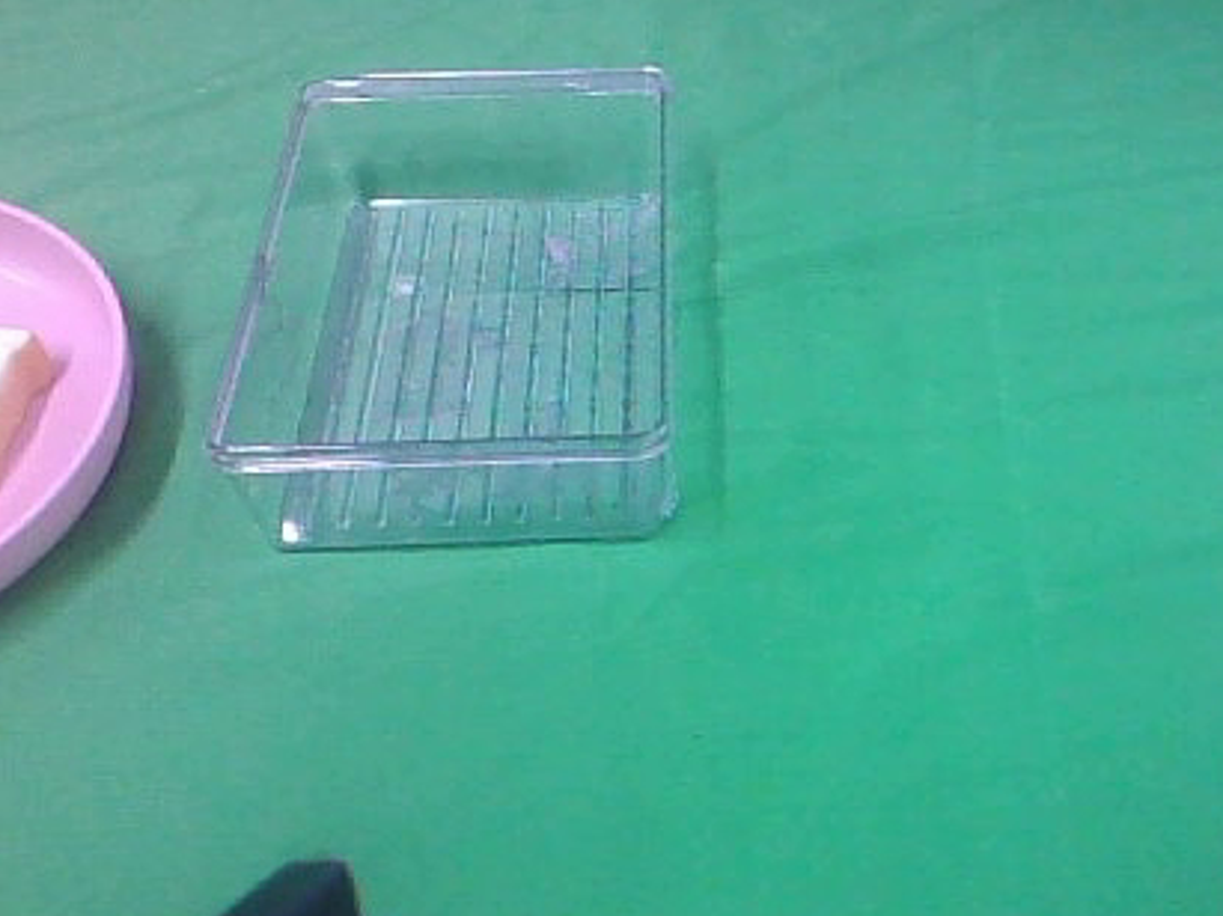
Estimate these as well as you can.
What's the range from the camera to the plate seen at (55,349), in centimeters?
50.6 cm.
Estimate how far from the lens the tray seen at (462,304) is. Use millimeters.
533 mm.
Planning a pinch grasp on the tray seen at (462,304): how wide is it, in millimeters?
145 mm.
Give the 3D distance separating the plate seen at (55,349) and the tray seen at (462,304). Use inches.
5.3 in.
